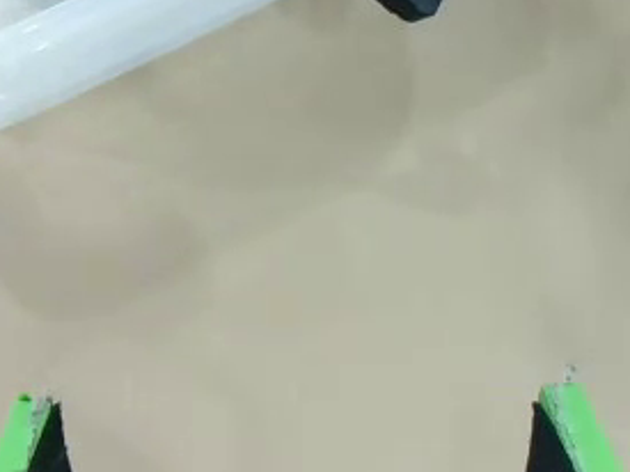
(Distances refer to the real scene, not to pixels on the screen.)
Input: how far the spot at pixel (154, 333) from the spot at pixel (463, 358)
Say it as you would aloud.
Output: fifteen centimetres
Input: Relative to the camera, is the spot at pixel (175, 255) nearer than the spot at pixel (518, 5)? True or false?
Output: true
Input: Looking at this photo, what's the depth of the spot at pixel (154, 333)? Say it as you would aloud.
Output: thirty-nine centimetres
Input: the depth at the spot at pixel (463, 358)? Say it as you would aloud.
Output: forty-one centimetres
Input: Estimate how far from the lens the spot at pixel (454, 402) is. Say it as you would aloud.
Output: forty-one centimetres
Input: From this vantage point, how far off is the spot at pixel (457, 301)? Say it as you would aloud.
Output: forty-two centimetres
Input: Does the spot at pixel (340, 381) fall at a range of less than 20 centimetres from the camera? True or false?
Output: false
